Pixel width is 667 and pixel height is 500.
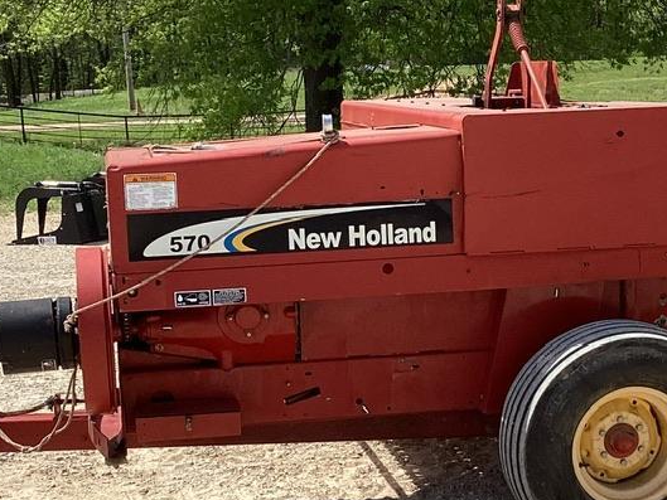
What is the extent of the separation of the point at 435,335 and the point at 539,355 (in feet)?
1.61

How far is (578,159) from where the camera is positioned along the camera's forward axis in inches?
206

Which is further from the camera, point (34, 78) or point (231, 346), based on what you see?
point (34, 78)

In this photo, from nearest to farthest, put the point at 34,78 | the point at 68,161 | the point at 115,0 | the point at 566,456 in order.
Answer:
the point at 566,456 → the point at 115,0 → the point at 68,161 → the point at 34,78

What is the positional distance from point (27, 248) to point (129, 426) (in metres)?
9.18

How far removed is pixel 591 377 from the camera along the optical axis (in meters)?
5.06

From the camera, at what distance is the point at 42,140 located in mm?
35347

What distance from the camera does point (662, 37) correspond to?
17790 millimetres

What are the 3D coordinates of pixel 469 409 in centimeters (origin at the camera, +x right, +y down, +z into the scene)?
(61, 72, 567)

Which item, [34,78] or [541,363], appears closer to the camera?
[541,363]

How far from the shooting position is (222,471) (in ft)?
21.5

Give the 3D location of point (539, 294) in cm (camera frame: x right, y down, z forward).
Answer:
(89, 19, 548)

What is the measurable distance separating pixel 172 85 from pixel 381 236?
14.2m

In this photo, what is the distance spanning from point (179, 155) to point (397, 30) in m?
11.2

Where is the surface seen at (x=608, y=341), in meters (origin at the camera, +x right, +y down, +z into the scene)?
(1.11, 0.37, 5.11)

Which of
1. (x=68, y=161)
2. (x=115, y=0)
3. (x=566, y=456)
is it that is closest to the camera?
(x=566, y=456)

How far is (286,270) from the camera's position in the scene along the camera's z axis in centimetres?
523

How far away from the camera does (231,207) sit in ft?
17.1

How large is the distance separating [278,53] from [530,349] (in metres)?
12.8

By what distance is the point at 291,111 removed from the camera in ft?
59.0

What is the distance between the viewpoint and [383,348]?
5500 millimetres

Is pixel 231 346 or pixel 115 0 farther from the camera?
pixel 115 0

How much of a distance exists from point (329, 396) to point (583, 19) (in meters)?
12.0
